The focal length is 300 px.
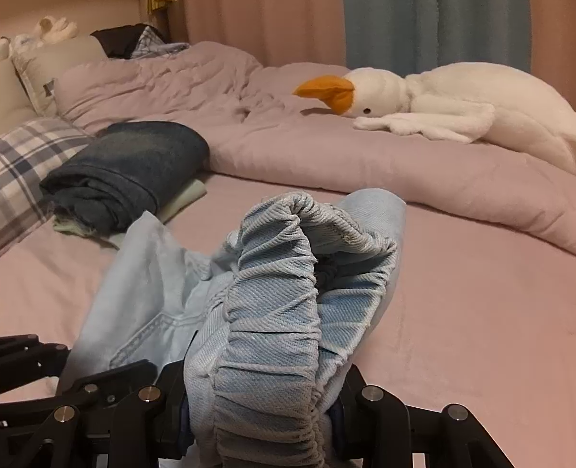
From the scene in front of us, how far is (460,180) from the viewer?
351 mm

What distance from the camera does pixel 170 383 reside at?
8.0 cm

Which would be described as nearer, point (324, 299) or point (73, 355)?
point (324, 299)

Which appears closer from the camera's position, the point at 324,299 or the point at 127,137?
the point at 324,299

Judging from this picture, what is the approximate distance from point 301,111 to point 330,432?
2.082 ft

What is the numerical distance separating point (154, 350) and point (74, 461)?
128mm

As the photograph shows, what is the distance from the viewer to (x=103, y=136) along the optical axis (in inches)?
16.06

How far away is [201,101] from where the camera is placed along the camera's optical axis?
28.44 inches

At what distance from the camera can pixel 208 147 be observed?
46.3 centimetres

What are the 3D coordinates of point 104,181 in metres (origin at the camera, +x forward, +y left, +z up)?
(0.313, 0.225, 0.070)

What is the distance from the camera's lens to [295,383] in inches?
2.80

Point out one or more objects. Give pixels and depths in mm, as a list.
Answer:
- bunched elastic waistband (285,298): 82 mm

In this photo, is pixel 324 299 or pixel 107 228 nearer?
pixel 324 299

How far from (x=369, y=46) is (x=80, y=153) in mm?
1030

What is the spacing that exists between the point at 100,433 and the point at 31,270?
0.408 metres

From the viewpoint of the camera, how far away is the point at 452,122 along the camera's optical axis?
0.438m

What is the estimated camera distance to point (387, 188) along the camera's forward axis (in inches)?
15.44

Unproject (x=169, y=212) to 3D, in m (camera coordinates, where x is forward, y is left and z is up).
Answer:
(0.395, 0.165, 0.033)
